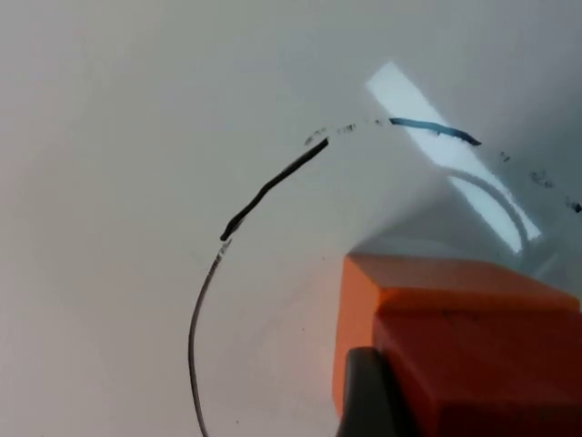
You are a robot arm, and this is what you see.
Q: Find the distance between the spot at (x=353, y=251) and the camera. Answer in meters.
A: 0.183 meters
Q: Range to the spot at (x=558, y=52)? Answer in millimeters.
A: 182 millimeters
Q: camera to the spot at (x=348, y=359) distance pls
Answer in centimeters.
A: 11.0 centimeters
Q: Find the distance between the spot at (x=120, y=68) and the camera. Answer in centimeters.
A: 17.5 centimeters
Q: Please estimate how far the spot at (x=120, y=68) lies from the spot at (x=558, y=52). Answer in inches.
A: 5.5 inches
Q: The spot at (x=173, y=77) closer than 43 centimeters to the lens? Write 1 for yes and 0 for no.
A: 1
